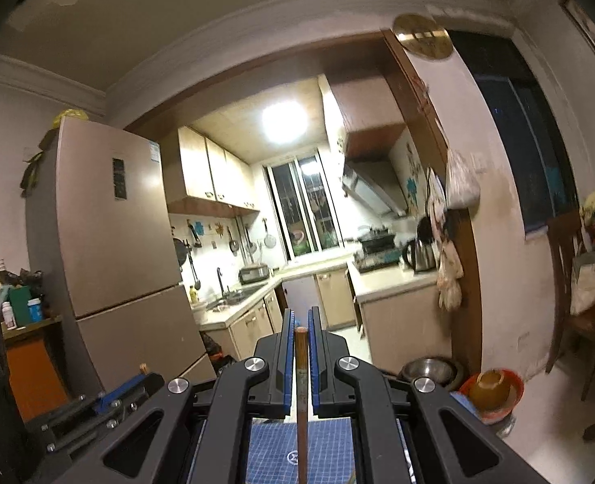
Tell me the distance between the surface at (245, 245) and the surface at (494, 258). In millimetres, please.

Roughly 2841mm.

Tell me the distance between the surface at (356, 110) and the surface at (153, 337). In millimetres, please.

Roughly 1474mm.

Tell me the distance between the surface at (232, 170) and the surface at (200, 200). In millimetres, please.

Roughly 836mm.

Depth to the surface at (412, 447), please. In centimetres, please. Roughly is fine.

5cm from the camera.

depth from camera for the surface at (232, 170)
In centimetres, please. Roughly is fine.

Close to 258cm.

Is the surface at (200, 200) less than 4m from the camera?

Yes.

